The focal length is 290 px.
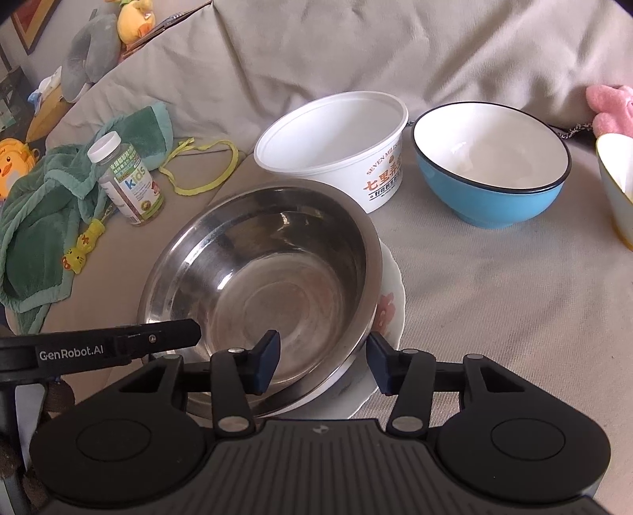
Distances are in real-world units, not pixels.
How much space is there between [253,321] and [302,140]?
0.669 ft

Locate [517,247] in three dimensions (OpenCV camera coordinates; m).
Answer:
(0.163, -0.017, 0.207)

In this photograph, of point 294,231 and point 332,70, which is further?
point 332,70

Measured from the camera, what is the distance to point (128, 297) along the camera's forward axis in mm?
349

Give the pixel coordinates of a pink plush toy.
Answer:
(609,108)

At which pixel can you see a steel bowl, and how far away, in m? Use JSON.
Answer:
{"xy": [269, 269], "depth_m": 0.213}

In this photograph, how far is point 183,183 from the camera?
0.48m

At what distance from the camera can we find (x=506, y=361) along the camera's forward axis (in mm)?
163

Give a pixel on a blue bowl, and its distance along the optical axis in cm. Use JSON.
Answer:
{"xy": [491, 166], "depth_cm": 23.8}

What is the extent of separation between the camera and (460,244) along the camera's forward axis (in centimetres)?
22.6

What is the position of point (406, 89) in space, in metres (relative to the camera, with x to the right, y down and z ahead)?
(0.123, -0.256, 0.358)

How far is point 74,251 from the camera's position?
1.312 feet

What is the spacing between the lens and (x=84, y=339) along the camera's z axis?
101 mm

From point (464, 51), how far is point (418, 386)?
0.41 metres

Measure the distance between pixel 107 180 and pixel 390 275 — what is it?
1.414 ft

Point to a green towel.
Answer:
[43, 221]

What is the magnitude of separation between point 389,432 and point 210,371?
54 mm

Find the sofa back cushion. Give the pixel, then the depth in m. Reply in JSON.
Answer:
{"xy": [356, 47], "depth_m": 0.334}

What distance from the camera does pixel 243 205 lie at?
204 mm

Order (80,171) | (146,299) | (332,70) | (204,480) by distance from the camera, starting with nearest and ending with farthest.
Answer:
1. (204,480)
2. (146,299)
3. (332,70)
4. (80,171)

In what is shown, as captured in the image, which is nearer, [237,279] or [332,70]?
[237,279]

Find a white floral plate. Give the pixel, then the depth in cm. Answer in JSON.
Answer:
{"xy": [390, 312], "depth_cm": 17.5}

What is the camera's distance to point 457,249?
22.4 cm
